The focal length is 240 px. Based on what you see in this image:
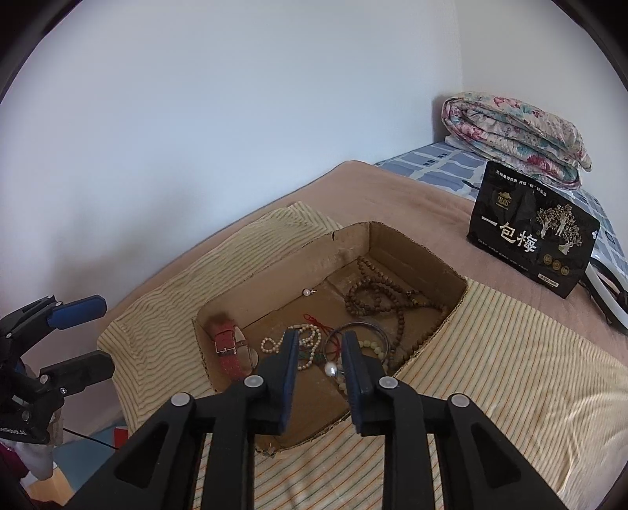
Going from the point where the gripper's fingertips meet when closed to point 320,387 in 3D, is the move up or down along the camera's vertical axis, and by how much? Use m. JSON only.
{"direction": "down", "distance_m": 0.079}

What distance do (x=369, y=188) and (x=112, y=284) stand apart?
59.7 cm

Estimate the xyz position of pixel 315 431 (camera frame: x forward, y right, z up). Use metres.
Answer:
(0.191, 0.000, -0.148)

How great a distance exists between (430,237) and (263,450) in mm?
393

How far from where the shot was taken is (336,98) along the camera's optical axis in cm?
50.1

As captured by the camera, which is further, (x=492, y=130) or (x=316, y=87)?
(x=492, y=130)

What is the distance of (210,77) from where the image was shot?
0.297 meters

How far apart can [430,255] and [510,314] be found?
0.155 metres

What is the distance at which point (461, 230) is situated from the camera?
1.299ft

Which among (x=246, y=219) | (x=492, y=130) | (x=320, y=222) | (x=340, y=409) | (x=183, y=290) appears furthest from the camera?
(x=492, y=130)

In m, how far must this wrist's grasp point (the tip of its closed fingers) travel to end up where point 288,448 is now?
0.089

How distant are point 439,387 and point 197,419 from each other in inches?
9.13

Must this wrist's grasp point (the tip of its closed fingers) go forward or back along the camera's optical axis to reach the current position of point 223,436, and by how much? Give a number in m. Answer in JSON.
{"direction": "back", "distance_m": 0.078}

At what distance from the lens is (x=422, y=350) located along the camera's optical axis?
182 millimetres

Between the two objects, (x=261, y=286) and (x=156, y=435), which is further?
(x=261, y=286)

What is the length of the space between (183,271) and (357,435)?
14.72 inches

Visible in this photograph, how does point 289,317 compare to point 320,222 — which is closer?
point 289,317

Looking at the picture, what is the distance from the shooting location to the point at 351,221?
436 mm

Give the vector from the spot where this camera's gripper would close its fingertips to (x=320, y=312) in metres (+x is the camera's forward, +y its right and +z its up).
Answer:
(0.164, 0.005, -0.012)

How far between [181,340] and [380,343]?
0.835ft

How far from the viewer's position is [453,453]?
4.5 centimetres

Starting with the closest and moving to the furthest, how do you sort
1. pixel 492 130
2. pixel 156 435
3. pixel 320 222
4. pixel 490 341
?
pixel 156 435, pixel 490 341, pixel 320 222, pixel 492 130

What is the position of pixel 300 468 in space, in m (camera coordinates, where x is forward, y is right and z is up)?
(0.169, -0.014, -0.181)

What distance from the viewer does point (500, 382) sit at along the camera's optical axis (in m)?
0.191

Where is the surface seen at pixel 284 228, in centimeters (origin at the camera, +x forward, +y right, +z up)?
(43.4, -5.6, 8.1)

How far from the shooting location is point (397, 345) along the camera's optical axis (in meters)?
0.245

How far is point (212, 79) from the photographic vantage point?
301 millimetres
